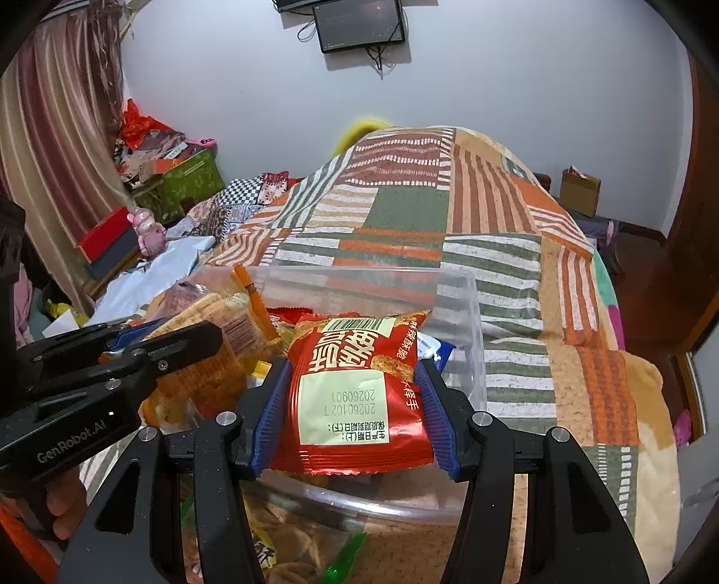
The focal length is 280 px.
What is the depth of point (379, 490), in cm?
14.1
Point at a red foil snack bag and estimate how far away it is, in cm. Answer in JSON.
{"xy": [353, 418], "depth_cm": 9.5}
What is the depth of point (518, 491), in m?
0.118
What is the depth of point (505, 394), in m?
0.174
